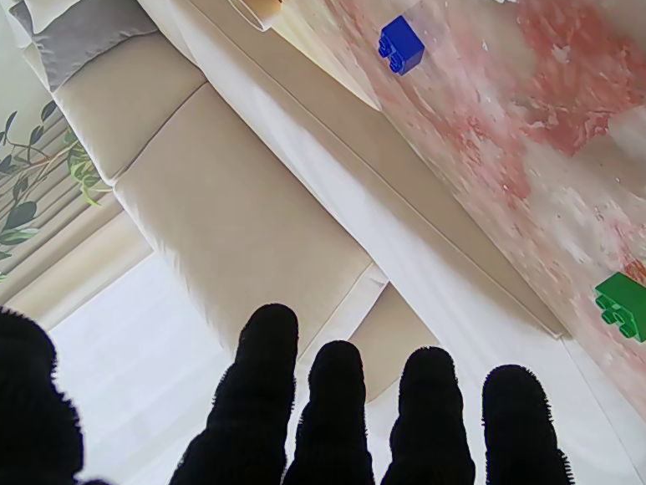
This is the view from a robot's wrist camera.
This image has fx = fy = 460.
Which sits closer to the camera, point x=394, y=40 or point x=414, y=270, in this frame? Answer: Pretty sure it's point x=394, y=40.
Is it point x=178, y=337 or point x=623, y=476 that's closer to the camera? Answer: Point x=623, y=476, I think.
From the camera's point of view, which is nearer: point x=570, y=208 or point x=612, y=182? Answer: Point x=612, y=182 is closer to the camera.
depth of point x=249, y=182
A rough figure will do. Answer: Close to 632 millimeters.
